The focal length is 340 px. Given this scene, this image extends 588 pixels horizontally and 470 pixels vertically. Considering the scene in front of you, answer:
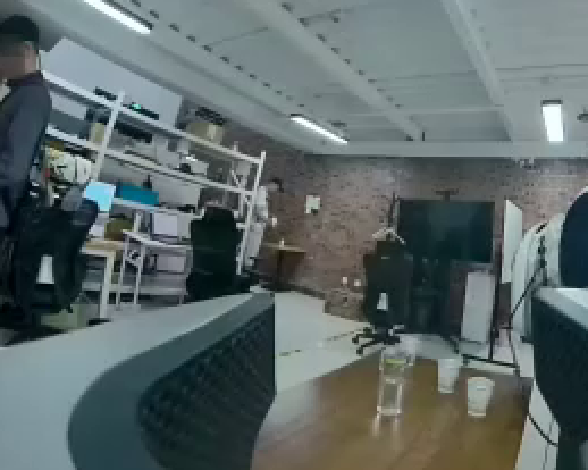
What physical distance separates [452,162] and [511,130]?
110.1cm

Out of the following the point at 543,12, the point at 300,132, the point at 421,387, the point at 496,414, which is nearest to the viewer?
the point at 496,414

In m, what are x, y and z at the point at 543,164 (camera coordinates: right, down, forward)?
(3.318, -0.779, 3.750)

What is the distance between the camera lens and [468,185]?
4.434 metres

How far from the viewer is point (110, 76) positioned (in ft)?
12.454

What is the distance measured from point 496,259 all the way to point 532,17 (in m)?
2.919

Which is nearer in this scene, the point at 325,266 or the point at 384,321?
the point at 384,321

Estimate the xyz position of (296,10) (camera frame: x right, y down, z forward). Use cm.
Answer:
(-9.0, -192.4, 262.8)

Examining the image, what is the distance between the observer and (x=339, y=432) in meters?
0.831

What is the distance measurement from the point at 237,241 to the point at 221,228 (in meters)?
0.275

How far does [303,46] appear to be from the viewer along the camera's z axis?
2958 millimetres

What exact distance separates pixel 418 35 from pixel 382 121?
7.583ft

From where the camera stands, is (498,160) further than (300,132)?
No

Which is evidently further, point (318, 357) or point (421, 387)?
point (318, 357)

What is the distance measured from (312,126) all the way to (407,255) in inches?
88.52

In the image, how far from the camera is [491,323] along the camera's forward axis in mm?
3932

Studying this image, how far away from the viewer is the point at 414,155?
4.976 meters

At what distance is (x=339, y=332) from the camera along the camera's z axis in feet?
14.223

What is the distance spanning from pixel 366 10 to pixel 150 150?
9.219 feet

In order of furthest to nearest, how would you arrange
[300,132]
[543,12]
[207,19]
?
[300,132] → [207,19] → [543,12]

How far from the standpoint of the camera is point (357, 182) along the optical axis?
18.440ft

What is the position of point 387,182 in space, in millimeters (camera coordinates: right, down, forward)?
(1437, -787, 5278)

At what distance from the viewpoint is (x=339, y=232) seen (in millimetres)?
5803
